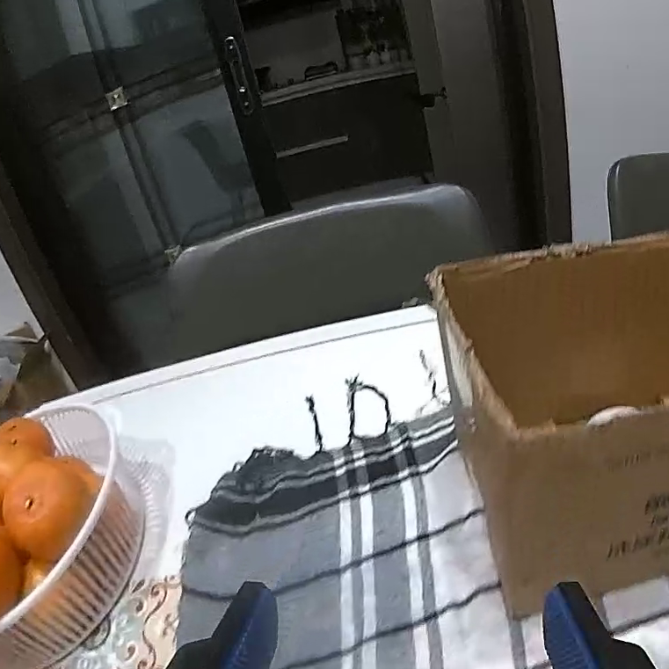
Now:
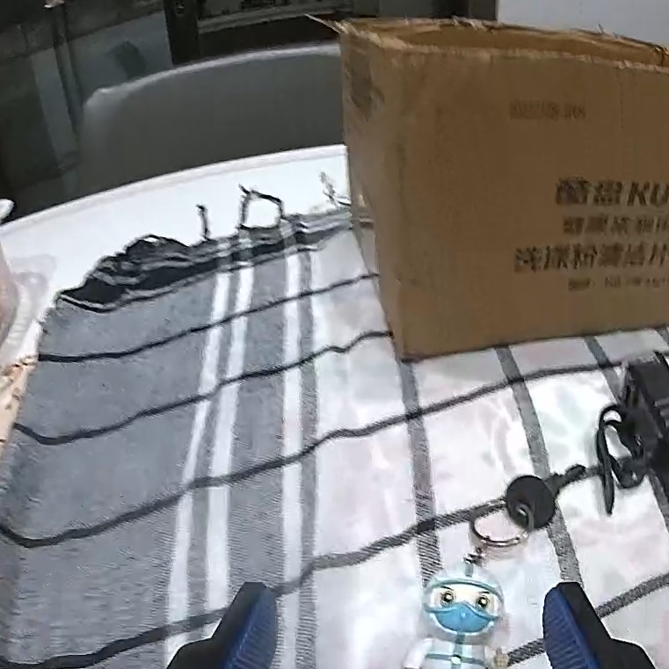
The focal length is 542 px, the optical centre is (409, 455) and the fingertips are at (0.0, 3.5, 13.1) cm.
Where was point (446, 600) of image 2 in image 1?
out of view
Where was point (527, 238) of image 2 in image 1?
[618, 537]
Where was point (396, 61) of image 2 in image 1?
[504, 442]
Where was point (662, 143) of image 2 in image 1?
out of view
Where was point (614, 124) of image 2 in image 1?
out of view
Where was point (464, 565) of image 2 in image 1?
out of view
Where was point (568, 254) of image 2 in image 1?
[654, 537]
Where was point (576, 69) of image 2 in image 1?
[667, 420]
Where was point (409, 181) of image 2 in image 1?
[519, 530]
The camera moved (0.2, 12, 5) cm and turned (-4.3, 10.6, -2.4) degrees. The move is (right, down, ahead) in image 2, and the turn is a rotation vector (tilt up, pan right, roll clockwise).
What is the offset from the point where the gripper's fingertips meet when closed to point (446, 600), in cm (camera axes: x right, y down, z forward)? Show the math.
Match in image 1: out of view, so can't triangulate
Depth: about 16.2 cm
Right of the camera: about 1.1 cm
Down from the camera: about 4.5 cm
Offset = (right, down, depth) - fingertips = (1.1, 4.5, 16.2) - (0.0, 3.5, 13.1) = (1.1, 1.0, 3.1) cm
Would the fingertips close on that exact spot? no
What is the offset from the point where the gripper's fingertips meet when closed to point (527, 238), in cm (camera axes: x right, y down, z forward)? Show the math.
Match in image 1: (618, 537)
Lens distortion: too large to triangulate
Depth: about 22.0 cm
Right of the camera: about 5.2 cm
Down from the camera: about -9.5 cm
Offset = (right, down, depth) - fingertips = (5.2, -9.5, 22.0) - (0.0, 3.5, 13.1) = (5.2, -13.0, 8.9) cm
Would the fingertips close on that exact spot? no
